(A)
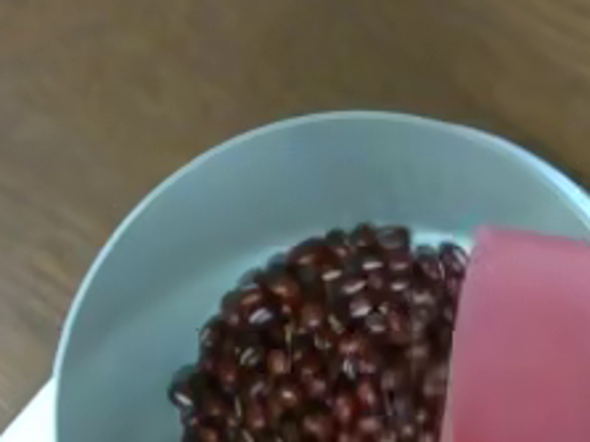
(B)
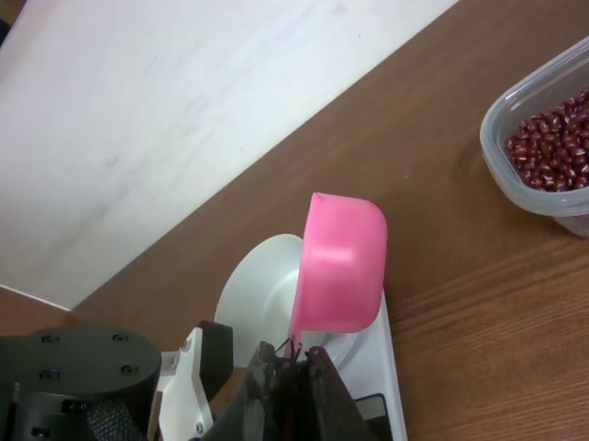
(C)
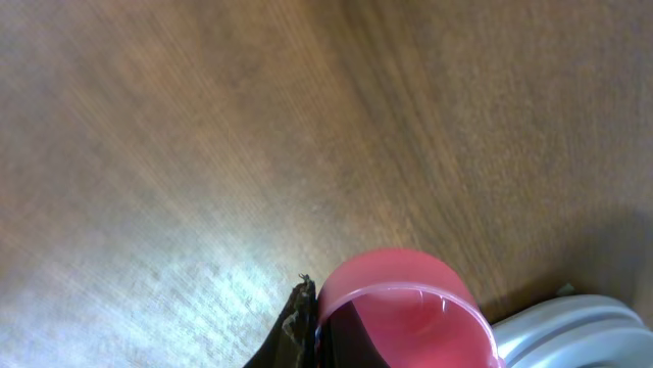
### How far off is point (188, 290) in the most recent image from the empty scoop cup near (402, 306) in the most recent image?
0.129 metres

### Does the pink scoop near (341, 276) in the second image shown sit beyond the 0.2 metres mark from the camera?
no

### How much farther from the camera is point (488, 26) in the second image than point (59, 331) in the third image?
0.281 metres

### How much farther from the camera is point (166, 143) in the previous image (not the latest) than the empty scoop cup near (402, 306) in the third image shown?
0.582 metres

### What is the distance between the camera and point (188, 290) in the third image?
0.180 metres

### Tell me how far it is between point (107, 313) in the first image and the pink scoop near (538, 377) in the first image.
0.105 metres

